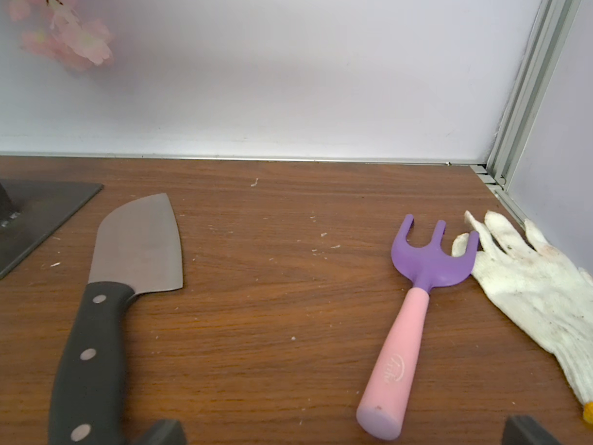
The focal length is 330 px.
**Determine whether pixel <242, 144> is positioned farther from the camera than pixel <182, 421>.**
Yes

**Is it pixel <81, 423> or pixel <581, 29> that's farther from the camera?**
Pixel <581, 29>

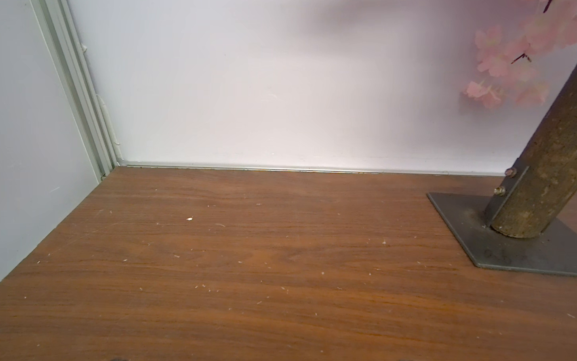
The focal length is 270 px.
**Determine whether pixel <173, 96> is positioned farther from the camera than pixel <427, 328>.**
Yes

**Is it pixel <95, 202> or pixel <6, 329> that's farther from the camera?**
Pixel <95, 202>

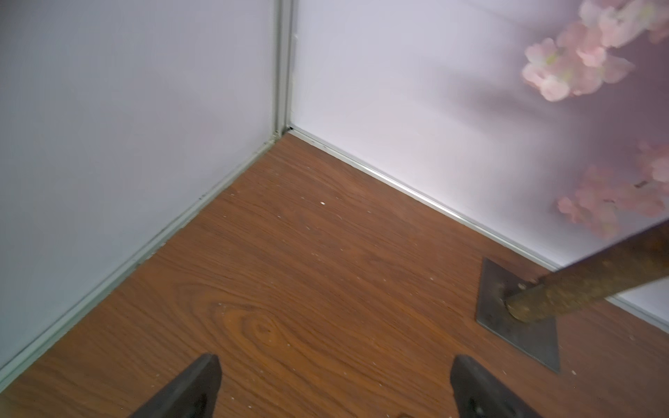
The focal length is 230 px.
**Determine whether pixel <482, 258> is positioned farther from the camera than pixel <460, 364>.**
Yes

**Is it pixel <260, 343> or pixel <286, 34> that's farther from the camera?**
Pixel <286, 34>

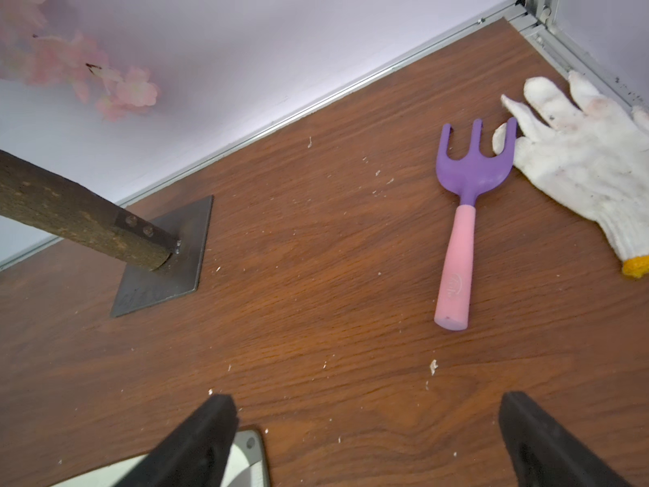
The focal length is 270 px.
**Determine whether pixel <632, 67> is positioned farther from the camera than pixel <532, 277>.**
Yes

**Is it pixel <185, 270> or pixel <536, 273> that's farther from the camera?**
Pixel <185, 270>

